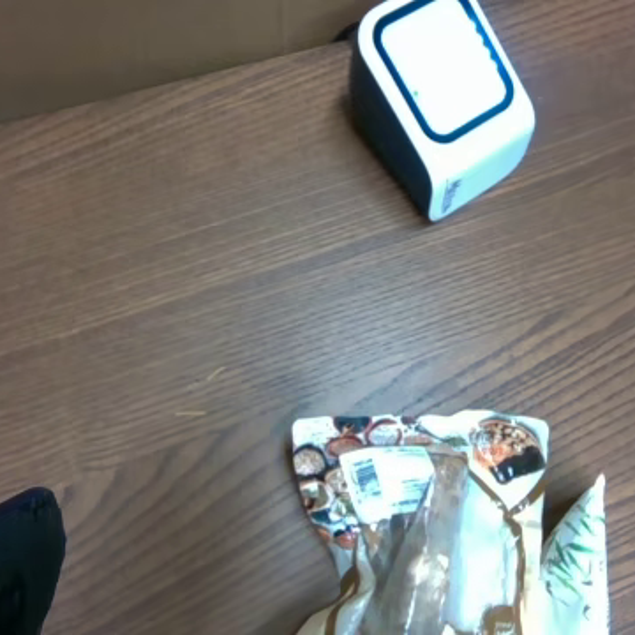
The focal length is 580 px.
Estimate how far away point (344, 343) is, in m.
0.377
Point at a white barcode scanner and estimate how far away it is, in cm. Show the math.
Position in the image: (443, 108)
Edges: (367, 137), (505, 55)
Size in the image = sqrt((505 - 367)**2 + (137 - 55)**2) = 161 px
Physical size ~ 10.2 cm
Distance from the camera = focal length * physical size / size in the image = 580 * 10.2 / 161 = 36.7 cm
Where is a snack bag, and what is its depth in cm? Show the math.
Position in the image: (418, 485)
Edges: (313, 522), (540, 522)
Size in the image = 540 - 313 = 227 px
Physical size ~ 13.1 cm
Distance from the camera = focal length * physical size / size in the image = 580 * 13.1 / 227 = 33.5 cm
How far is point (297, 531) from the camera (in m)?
0.342
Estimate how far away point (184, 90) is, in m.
0.419
